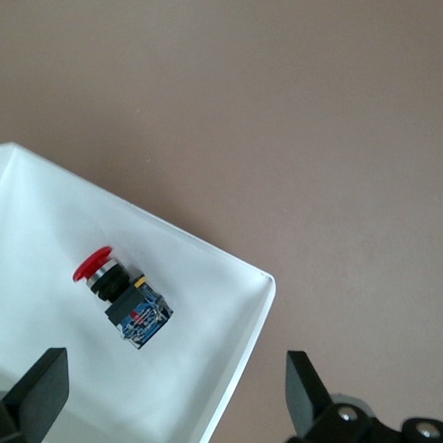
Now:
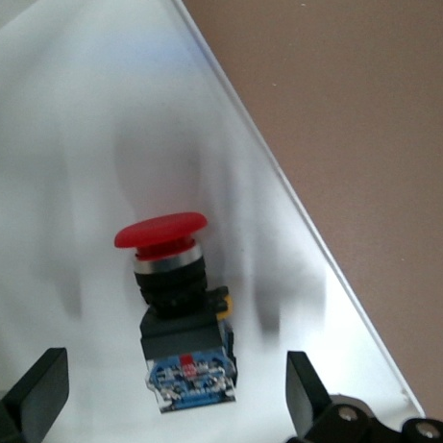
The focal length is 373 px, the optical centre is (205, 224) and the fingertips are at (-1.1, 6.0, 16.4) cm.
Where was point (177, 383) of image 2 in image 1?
[136, 329]
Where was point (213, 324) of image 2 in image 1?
[135, 289]
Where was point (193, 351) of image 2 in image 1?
[134, 308]
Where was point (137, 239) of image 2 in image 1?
[81, 272]
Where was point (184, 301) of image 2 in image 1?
[116, 287]
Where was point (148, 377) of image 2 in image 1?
[122, 335]
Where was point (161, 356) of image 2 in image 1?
[122, 320]
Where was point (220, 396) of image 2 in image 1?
[159, 323]
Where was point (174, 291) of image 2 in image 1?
[109, 285]
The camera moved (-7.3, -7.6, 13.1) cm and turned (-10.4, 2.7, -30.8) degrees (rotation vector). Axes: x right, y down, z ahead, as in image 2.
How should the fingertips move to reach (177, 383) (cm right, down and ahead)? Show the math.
In image 1: (136, 329)
Lens distortion: small
Corrected for the turn = (136, 329) rotated by (10.4, -2.7, 30.8) degrees = (94, 209)
Parallax in y = 209 - 383 = -174 px
Pixels from centre = 209 - 224 = -15 px
Depth = (focal length * move down - pixels from centre * move ahead) / parallax = (373 * (-7.6) - (-15) * 13.1) / (-174) = (-2834.8 - (-196.5)) / (-174) = -2638.3 / (-174) = 15.2 cm
Right of the camera = (x - centre x) * depth / focal length = (177 - 205) * 15.2 / 373 = -1.1 cm
Down from the camera = (y - centre y) * depth / focal length = (383 - 224) * 15.2 / 373 = 6.5 cm
Offset = (right, down, depth) - fingertips = (-1.1, 6.5, 15.2) - (-1.1, 6.0, 16.4) = (0.0, 0.5, -1.2) cm
Between the fingers? yes
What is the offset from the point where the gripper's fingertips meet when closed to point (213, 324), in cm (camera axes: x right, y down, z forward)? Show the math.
In image 1: (135, 289)
Lens distortion: small
Corrected for the turn = (135, 289) rotated by (10.4, -2.7, 30.8) degrees = (112, 174)
Parallax in y = 174 - 324 = -150 px
Pixels from centre = 174 - 224 = -50 px
Depth = (focal length * move down - pixels from centre * move ahead) / parallax = (373 * (-7.6) - (-50) * 13.1) / (-150) = (-2834.8 - (-655)) / (-150) = -2179.8 / (-150) = 14.5 cm
Right of the camera = (x - centre x) * depth / focal length = (213 - 205) * 14.5 / 373 = 0.3 cm
Down from the camera = (y - centre y) * depth / focal length = (324 - 224) * 14.5 / 373 = 3.9 cm
Offset = (right, down, depth) - fingertips = (0.3, 3.9, 14.5) - (-1.1, 6.0, 16.4) = (1.4, -2.1, -1.9) cm
Between the fingers? no
